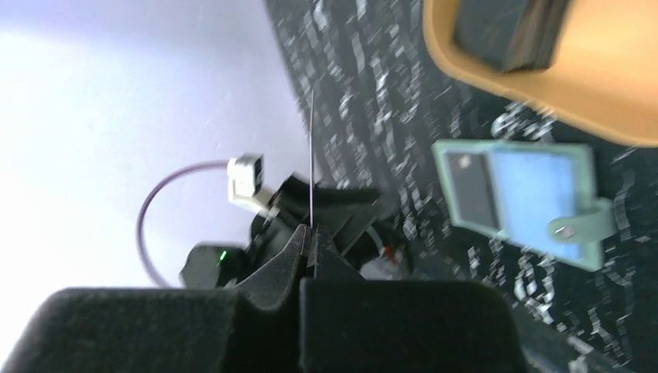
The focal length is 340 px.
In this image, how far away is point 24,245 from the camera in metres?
0.680

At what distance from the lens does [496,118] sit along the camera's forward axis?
0.295 metres

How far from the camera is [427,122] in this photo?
385 millimetres

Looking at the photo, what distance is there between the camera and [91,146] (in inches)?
27.22

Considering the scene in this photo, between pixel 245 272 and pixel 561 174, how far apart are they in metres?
0.325

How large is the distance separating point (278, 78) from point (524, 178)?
65.6cm

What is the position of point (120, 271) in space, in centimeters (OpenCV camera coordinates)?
(-48.4, 18.9, 77.2)

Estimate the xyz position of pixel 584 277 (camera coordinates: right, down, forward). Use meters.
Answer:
(0.214, 0.074, 0.279)

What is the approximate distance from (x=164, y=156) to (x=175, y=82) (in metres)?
0.164

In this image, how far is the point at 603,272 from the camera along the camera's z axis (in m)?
0.262

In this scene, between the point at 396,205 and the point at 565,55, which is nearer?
the point at 565,55

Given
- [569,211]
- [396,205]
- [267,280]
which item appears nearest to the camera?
[267,280]

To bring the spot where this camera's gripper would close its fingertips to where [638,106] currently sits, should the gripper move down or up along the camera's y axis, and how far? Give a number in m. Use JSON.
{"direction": "up", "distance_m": 0.065}

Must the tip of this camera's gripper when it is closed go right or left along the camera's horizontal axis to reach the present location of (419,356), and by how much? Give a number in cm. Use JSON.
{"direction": "right", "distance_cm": 1.6}

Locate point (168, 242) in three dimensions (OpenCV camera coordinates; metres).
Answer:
(-0.386, 0.126, 0.803)

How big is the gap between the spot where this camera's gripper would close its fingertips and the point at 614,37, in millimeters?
208

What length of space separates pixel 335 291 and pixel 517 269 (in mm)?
378

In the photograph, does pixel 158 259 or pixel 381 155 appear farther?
pixel 158 259

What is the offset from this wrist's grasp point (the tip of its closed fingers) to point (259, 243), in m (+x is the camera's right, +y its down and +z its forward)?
(-0.080, 0.049, 0.272)

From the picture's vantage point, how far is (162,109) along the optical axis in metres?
0.727

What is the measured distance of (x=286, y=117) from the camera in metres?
0.845

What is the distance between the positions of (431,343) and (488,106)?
1.021ft

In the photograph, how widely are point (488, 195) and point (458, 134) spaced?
0.069m

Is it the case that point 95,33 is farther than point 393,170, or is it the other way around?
point 95,33

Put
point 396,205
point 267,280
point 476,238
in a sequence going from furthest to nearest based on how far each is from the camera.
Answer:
point 396,205 → point 476,238 → point 267,280

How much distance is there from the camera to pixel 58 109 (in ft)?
2.146

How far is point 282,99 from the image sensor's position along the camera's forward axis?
83.0 centimetres
